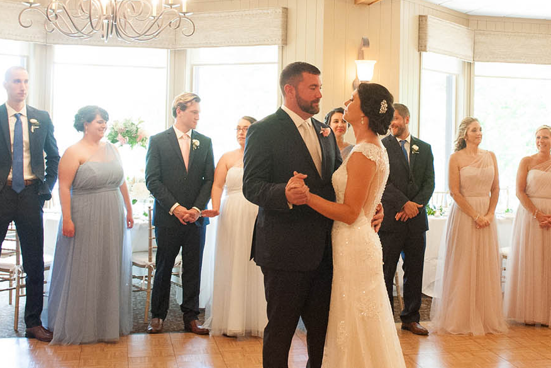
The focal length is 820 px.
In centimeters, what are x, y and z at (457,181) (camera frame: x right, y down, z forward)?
(134, -1, 600)

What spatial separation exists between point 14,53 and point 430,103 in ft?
16.3

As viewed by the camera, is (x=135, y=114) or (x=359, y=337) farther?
(x=135, y=114)

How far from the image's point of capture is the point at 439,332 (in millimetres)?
5924

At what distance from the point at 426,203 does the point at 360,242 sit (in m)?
2.37

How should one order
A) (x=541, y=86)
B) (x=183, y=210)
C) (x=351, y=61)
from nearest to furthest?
(x=183, y=210), (x=351, y=61), (x=541, y=86)

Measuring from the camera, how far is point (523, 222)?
20.2 ft

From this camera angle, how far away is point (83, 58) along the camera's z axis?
33.0 feet

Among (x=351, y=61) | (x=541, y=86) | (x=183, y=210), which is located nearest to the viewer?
(x=183, y=210)

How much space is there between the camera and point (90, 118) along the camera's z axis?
5.57 metres

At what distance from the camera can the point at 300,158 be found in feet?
12.1

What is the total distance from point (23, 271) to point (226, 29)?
3.91 m

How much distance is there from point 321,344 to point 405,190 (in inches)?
82.3

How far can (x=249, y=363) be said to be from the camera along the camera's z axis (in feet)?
16.7

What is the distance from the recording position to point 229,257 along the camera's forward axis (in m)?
5.80

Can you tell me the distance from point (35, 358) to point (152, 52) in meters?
5.61

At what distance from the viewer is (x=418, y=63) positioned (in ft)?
30.7

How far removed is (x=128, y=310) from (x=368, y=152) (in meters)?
2.68

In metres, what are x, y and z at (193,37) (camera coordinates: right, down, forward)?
(-0.96, -1.73, 9.72)

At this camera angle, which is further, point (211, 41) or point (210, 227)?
point (211, 41)

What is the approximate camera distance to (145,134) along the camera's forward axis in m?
7.26

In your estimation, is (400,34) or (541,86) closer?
(400,34)

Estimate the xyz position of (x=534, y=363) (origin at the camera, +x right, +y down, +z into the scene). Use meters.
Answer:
(1.61, 1.11, 5.09)
